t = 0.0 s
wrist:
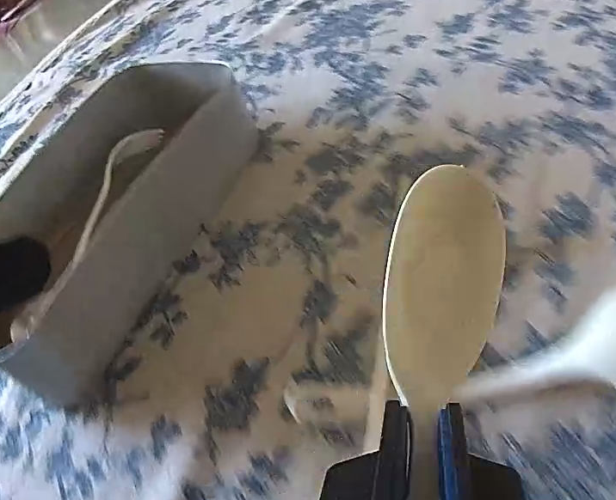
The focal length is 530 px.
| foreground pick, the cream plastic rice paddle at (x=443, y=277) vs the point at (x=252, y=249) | cream plastic rice paddle at (x=443, y=277) |
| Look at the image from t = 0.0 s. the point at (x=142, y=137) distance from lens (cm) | 34 |
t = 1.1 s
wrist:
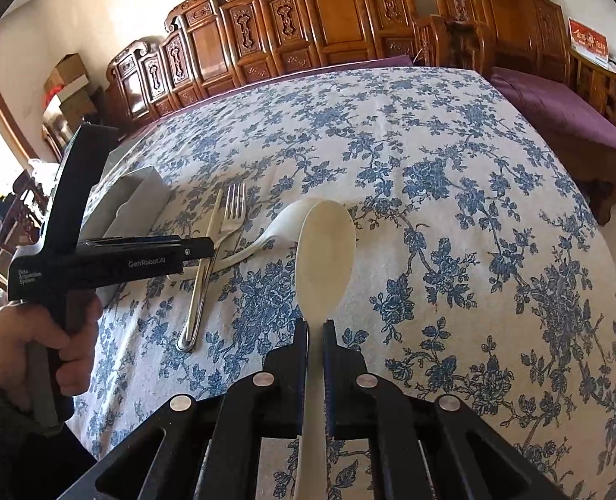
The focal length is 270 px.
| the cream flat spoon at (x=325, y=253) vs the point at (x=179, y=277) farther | point at (x=179, y=277) |
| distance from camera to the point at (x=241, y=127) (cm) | 45 |
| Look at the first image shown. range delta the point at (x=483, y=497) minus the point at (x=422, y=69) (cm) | -25 |
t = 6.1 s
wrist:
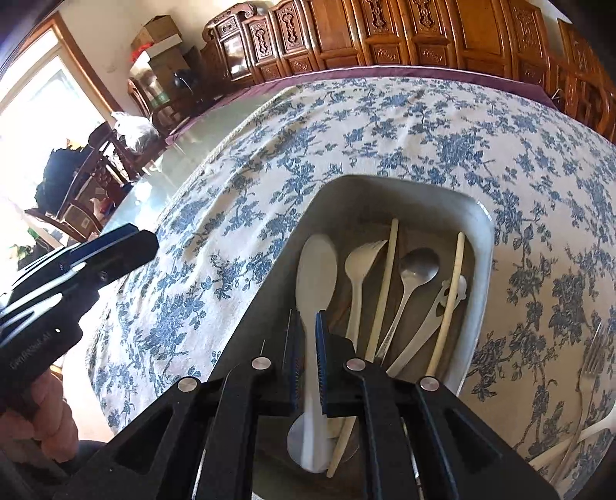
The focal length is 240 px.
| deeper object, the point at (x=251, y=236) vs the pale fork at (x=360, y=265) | point at (x=251, y=236) |
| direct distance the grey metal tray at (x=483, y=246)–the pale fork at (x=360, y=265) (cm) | 9 |
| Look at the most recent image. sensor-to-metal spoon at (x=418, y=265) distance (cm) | 16 |
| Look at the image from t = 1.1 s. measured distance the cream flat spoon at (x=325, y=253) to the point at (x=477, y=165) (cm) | 21 |
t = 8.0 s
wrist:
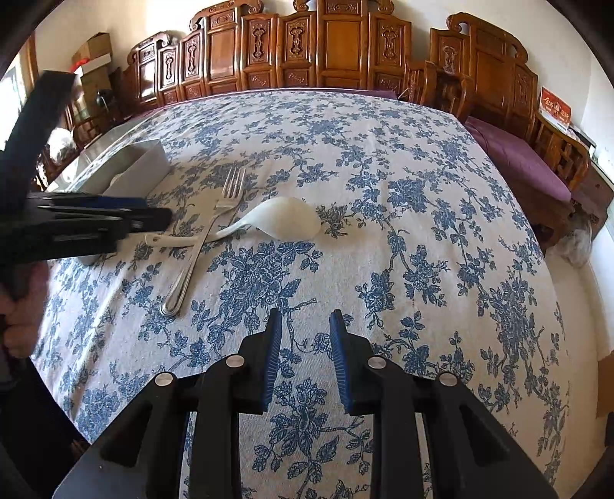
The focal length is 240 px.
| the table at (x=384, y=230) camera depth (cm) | 21 |
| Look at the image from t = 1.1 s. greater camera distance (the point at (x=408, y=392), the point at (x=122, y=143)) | point at (x=122, y=143) |
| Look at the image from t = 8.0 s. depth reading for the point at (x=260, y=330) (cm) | 16 |
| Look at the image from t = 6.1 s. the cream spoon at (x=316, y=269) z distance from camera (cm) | 15 |
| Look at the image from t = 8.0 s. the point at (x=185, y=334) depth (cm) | 16 |
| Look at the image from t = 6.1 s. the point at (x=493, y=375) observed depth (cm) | 11 |
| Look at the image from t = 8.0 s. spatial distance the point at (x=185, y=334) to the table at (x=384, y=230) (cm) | 19 |
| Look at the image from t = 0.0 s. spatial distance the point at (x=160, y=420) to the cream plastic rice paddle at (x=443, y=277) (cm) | 15 |
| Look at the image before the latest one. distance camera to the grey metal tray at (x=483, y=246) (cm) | 12 |
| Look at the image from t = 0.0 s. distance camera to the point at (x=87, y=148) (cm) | 35 |
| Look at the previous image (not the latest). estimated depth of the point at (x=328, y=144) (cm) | 30 |
